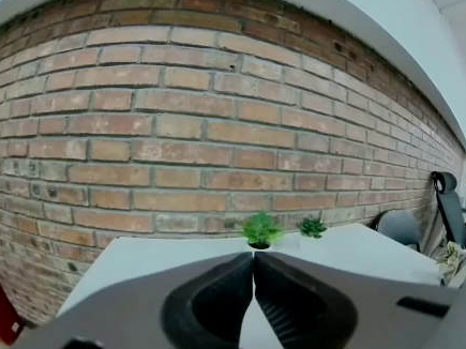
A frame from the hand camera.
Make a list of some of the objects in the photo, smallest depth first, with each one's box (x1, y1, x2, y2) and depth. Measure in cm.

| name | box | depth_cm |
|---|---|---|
| green potted plant | [242, 211, 283, 249] | 31.0 |
| green potted plant | [298, 216, 327, 239] | 35.3 |
| white desk | [59, 224, 439, 314] | 38.2 |

